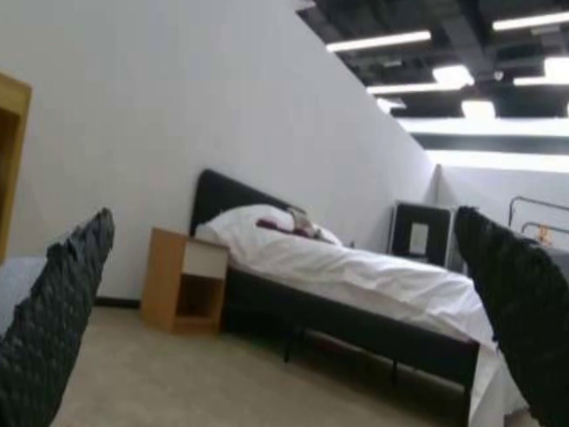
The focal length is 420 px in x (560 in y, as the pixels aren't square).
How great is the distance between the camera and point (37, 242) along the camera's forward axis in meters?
2.120

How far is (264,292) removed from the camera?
2.505 meters

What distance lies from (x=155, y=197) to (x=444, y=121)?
6701 mm

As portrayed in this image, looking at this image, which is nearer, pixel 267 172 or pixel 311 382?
pixel 311 382

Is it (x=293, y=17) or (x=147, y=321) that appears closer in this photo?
(x=147, y=321)

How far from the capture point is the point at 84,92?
2.288m

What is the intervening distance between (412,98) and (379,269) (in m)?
6.773

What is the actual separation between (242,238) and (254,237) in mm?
84

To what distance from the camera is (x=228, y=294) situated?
2.654 meters

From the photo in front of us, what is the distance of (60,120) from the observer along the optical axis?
2.195 meters

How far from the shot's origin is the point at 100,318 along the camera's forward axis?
7.144ft

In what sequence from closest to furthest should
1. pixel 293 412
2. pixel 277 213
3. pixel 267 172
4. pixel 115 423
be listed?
pixel 115 423 < pixel 293 412 < pixel 277 213 < pixel 267 172

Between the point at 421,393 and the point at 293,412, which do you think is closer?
the point at 293,412

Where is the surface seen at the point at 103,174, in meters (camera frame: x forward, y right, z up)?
(2.408, -1.063, 0.176)

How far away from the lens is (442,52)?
704.4cm

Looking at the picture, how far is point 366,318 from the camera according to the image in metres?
2.120

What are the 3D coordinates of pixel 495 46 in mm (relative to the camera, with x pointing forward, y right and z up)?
(6680, 3191, 1901)

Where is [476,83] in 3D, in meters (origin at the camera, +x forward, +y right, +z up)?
(7.557, 3.296, 1.677)

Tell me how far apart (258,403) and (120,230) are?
1347 mm

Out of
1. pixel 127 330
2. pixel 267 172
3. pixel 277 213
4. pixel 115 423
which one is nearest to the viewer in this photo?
pixel 115 423

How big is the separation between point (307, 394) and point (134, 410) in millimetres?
852

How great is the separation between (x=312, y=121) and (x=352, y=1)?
3077mm

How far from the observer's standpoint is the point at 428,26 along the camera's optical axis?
258.69 inches
